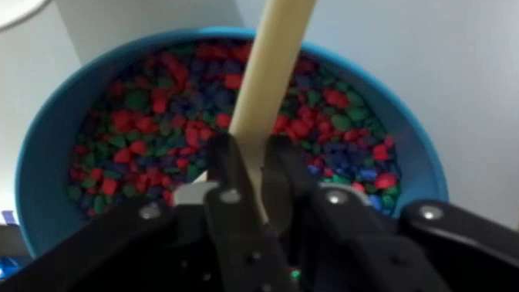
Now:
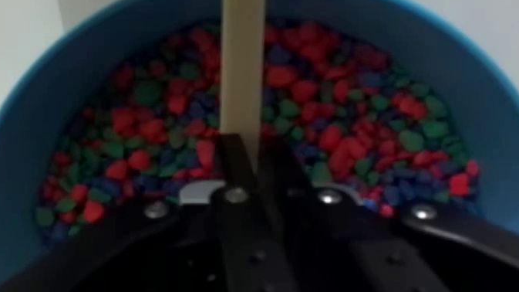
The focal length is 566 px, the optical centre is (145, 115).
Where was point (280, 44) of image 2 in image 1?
[230, 59]
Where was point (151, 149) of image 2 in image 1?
[146, 138]
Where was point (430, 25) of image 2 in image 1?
[327, 58]
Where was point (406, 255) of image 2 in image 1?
on the gripper
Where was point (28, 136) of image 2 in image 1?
[52, 143]
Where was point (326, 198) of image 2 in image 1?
on the gripper
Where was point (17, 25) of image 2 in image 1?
[36, 41]
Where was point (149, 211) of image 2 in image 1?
on the gripper
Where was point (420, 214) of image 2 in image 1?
on the gripper
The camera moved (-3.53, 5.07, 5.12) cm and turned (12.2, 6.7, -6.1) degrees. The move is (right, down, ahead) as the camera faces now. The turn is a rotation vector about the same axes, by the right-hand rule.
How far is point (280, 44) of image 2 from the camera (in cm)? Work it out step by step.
In image 1: (230, 59)
Lens distortion: small
Corrected for the turn = (230, 59) rotated by (-12.2, -6.7, 6.1) degrees = (162, 186)
Parallax in y = 186 − 44 = 142 px
Pixels from centre = 186 − 115 = 71 px
Depth = (focal length × move down − pixels from centre × move ahead) / parallax = (566 × 5.07 − 71 × 5.12) / 142 = (2869.62 − 363.52) / 142 = 2506.1 / 142 = 17.6 cm
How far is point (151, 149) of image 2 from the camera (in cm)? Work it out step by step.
In image 1: (146, 138)
Lens distortion: small
Corrected for the turn = (146, 138) rotated by (-12.2, -6.7, 6.1) degrees = (69, 259)
Parallax in y = 259 − 149 = 110 px
Pixels from centre = 259 − 115 = 144 px
Depth = (focal length × move down − pixels from centre × move ahead) / parallax = (566 × 5.07 − 144 × 5.12) / 110 = (2869.62 − 737.28) / 110 = 2132.34 / 110 = 19.4 cm
